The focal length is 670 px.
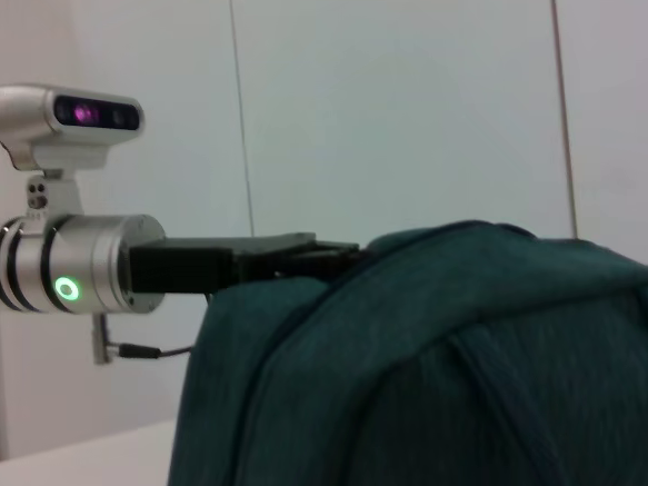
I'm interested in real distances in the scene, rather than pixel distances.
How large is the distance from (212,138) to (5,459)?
704mm

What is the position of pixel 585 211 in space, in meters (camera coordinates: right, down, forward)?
(0.194, -0.023, 0.503)

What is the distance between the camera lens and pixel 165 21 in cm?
79.0

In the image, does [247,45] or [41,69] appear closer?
[247,45]

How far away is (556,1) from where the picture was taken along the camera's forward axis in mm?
504

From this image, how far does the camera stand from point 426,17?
0.572 metres

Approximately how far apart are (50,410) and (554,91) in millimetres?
856

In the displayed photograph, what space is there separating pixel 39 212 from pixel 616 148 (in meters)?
0.385

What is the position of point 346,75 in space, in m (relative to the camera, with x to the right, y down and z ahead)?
(0.021, -0.157, 0.629)

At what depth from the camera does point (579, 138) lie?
0.501m

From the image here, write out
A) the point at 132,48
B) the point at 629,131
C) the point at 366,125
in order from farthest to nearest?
the point at 132,48
the point at 366,125
the point at 629,131

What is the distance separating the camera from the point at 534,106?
520mm

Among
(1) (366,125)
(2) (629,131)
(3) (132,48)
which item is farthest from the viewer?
(3) (132,48)

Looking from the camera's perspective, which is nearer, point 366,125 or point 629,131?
point 629,131

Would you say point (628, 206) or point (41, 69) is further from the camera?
point (41, 69)

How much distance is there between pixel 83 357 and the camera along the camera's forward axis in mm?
960

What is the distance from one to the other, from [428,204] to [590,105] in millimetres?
152

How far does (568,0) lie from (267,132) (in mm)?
319

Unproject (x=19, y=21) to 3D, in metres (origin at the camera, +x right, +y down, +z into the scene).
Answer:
(-0.449, -0.327, 1.000)

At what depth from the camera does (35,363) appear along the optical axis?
40.83 inches

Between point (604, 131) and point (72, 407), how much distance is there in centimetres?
81.5

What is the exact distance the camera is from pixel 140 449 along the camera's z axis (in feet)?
2.430

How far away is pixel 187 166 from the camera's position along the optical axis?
786 mm
